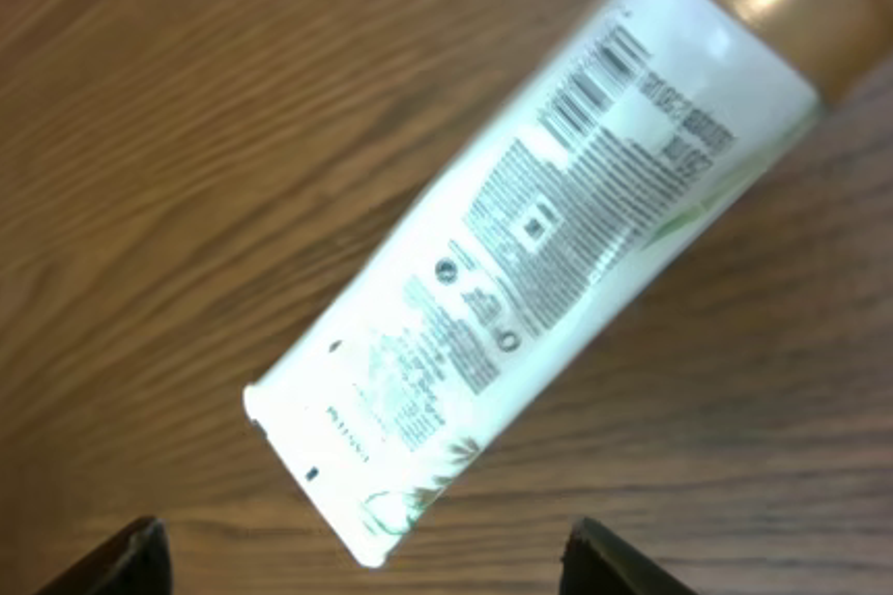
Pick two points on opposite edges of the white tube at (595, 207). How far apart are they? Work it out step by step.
Real size ≈ 5.3 cm
Opposite edges: (498, 112), (659, 270)
Size in the image = √((659 - 498)² + (270 - 112)²) = 226 px
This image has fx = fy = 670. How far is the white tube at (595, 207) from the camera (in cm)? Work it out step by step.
Distance from the camera = focal length · real size / size in the image = 670 · 5.3 / 226 = 15.7 cm
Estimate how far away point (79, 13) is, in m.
0.261
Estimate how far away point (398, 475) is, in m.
0.201
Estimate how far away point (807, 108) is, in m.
0.132
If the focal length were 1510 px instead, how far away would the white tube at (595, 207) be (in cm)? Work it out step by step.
Distance from the camera = focal length · real size / size in the image = 1510 · 5.3 / 226 = 35.4 cm
